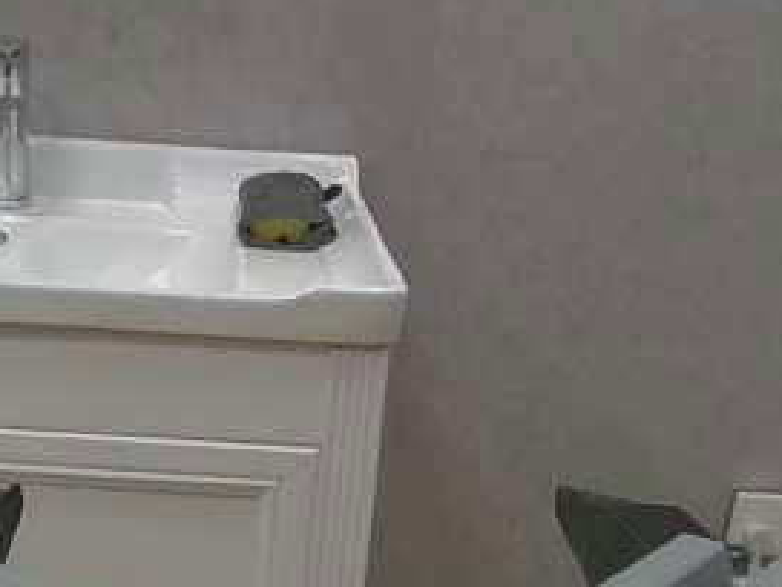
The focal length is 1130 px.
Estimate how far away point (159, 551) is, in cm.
99.1
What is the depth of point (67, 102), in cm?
135.5
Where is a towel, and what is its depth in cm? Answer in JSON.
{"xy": [286, 208], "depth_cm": 119.0}
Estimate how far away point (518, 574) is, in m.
1.513
